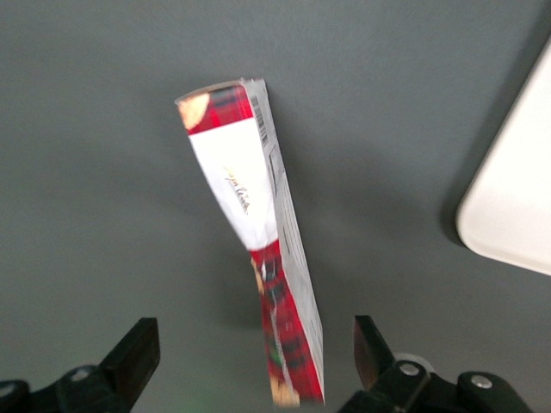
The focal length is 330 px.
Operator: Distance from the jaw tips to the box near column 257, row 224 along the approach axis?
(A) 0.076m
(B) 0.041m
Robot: B
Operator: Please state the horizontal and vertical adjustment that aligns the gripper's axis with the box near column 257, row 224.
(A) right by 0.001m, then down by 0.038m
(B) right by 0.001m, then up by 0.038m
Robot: B
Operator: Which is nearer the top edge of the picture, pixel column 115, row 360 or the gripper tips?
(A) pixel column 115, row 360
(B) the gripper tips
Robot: B
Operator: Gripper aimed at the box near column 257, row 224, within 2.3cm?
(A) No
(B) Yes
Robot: A
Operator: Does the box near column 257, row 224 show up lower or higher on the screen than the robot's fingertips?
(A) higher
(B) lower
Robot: A
